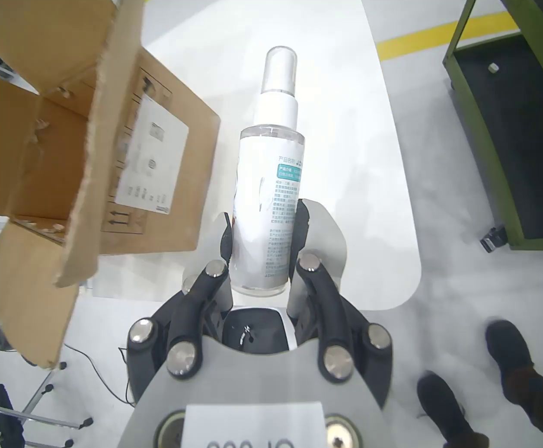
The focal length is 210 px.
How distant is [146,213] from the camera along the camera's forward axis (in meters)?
0.25

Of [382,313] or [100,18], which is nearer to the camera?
[100,18]

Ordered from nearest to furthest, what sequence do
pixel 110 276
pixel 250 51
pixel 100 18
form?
pixel 100 18, pixel 250 51, pixel 110 276

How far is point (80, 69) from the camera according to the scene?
0.24 metres

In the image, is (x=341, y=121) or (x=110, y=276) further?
(x=110, y=276)

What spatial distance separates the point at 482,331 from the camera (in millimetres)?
651

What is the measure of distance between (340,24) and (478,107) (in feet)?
2.13

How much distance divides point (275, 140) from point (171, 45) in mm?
521

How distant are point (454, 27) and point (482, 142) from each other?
58.2cm

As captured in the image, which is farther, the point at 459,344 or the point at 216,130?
the point at 459,344

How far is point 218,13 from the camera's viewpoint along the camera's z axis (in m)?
0.38

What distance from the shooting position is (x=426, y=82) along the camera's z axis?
2.542 ft

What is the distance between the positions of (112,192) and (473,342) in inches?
41.38

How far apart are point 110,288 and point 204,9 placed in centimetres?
62.2

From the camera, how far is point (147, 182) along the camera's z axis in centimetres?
24.0

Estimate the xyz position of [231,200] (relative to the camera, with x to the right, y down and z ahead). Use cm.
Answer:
(-6.6, -3.7, 33.0)

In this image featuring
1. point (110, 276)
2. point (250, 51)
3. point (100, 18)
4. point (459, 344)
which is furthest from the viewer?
point (459, 344)

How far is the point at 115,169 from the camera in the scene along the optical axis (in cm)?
20.1

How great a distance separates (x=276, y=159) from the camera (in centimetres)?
10.5

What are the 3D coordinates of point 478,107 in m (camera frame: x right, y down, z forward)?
(0.652, -0.363, 0.593)

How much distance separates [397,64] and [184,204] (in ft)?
3.49

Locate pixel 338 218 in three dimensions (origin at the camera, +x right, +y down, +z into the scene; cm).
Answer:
(8.5, -0.7, 26.8)

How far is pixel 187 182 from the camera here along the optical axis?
302mm
